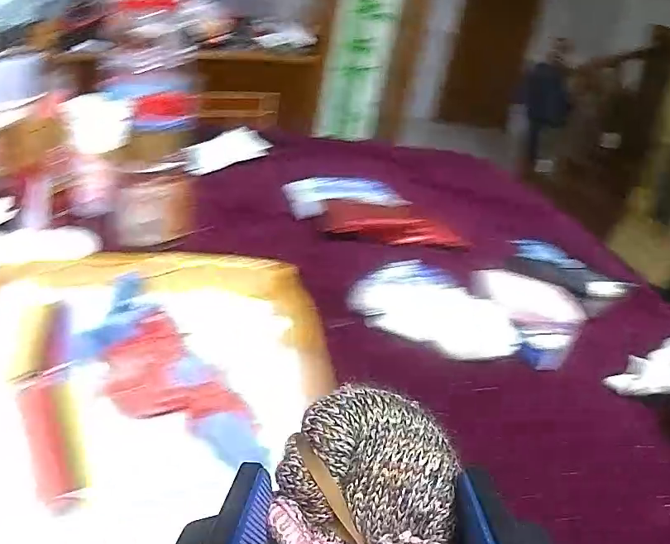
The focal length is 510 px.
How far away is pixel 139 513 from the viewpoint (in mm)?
208

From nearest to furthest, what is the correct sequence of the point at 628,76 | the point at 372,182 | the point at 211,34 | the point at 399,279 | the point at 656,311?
the point at 399,279, the point at 656,311, the point at 372,182, the point at 211,34, the point at 628,76

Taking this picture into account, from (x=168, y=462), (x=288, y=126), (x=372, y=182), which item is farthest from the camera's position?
(x=288, y=126)

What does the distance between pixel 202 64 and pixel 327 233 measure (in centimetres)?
89.5

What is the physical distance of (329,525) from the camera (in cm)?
10.6

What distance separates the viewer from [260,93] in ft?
4.284

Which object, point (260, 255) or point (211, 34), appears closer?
point (260, 255)

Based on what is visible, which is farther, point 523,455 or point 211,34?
point 211,34

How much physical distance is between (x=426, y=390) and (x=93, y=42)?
1264 mm

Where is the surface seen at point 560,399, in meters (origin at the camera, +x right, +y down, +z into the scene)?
(0.177, 0.096, 0.361)

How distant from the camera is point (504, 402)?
0.349m

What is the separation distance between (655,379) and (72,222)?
570mm

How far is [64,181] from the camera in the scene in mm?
451

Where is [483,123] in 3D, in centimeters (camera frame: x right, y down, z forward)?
(151.1, -157.9, 498.6)

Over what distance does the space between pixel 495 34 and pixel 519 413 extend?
5058 millimetres

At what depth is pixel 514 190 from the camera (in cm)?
82.0

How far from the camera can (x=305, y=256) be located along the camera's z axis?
0.490 meters

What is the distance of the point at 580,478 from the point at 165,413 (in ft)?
0.874

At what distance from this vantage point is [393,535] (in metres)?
0.100

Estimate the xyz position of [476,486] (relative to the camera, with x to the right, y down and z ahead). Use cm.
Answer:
(3.1, 4.6, 10.0)

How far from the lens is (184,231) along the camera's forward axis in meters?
0.474

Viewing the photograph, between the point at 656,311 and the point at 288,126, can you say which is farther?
the point at 288,126

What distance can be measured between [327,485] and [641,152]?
3.817m
